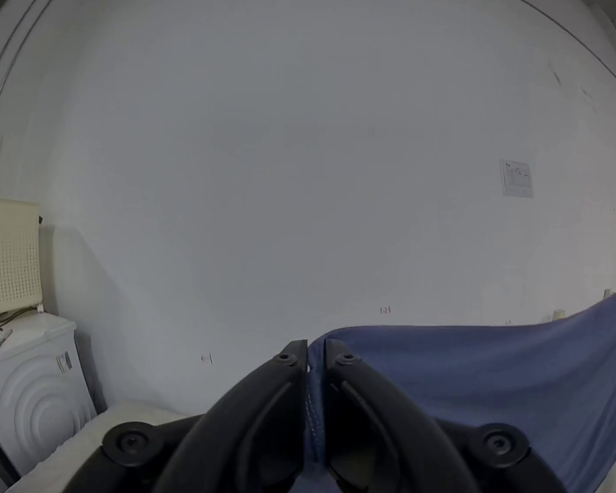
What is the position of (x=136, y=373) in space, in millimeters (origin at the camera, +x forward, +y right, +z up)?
(821, -731, -551)

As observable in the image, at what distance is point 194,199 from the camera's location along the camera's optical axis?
80.9 centimetres

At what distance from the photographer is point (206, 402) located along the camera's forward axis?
2.690 feet

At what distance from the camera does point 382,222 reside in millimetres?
820

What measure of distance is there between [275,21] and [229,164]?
0.701 m

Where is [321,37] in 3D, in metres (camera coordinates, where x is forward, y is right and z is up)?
(0.792, 0.053, 0.859)

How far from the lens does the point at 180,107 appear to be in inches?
31.33

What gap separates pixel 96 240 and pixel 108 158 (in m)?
0.352

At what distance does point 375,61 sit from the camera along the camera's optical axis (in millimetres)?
800

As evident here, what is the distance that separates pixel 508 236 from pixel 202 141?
1.278 meters

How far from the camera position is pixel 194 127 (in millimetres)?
800

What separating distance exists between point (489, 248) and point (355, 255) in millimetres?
569

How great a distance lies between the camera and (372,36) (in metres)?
0.795

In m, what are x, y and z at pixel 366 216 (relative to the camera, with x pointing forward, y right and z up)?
(0.819, 0.196, 0.099)

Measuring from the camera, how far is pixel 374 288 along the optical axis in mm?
823

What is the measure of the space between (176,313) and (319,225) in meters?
0.610

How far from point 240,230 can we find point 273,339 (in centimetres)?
38.9

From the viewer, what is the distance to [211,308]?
819mm
